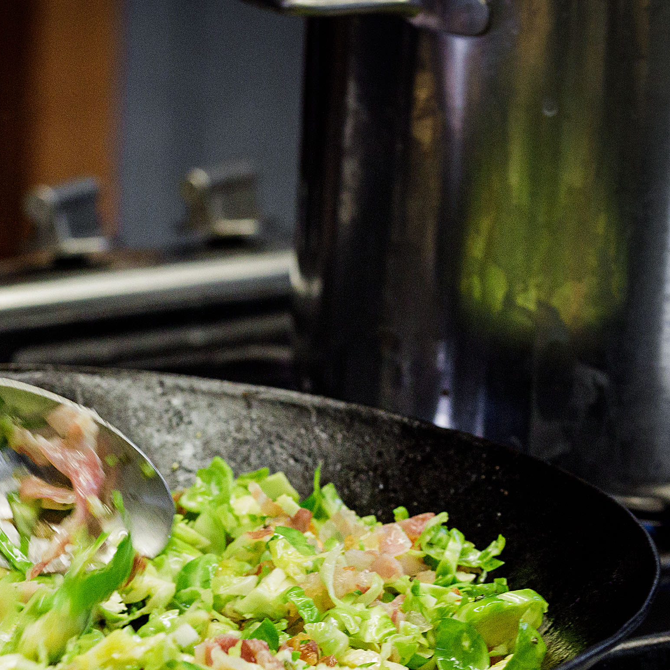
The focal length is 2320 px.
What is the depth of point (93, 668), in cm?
54.9
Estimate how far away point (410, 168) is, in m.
0.690
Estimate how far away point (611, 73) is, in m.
0.646
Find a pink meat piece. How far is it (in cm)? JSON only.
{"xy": [62, 460], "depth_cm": 63.9}
